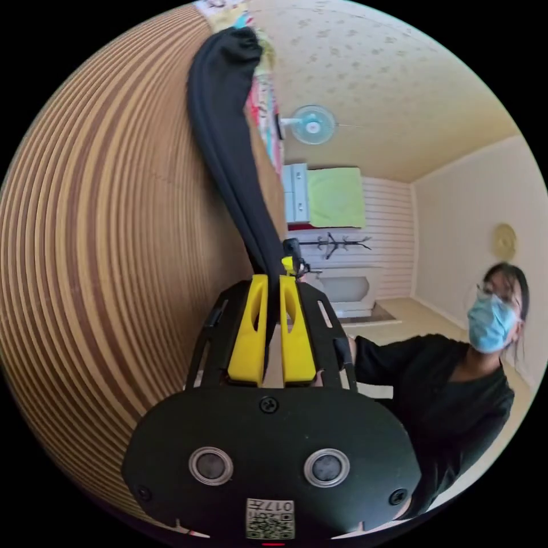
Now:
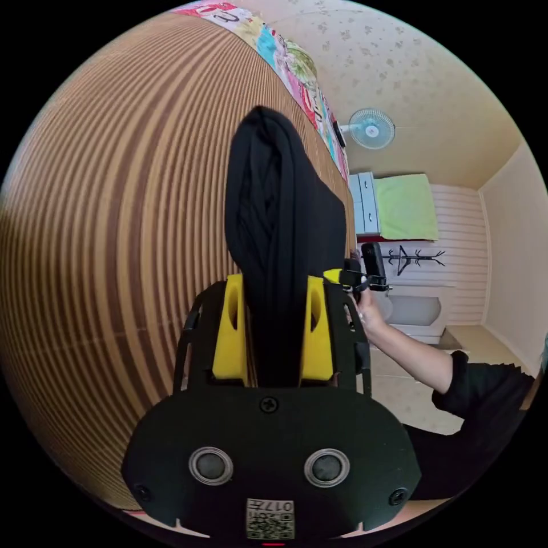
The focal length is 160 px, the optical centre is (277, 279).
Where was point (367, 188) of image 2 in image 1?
[299, 179]
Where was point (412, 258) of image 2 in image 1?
[339, 244]
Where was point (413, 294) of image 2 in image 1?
[341, 275]
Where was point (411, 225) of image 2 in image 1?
[339, 214]
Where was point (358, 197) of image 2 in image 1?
[290, 188]
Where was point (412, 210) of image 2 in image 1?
[341, 201]
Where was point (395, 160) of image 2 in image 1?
[330, 154]
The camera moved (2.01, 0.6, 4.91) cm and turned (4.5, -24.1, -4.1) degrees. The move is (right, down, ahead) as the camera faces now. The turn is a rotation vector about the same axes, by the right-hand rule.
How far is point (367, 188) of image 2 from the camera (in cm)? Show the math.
Same point in image 1: (299, 179)
Lens distortion: too large to triangulate
Depth ≈ 203.6 cm
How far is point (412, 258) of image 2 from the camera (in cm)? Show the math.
Same point in image 1: (339, 244)
Lens distortion: too large to triangulate
Depth ≈ 218.8 cm
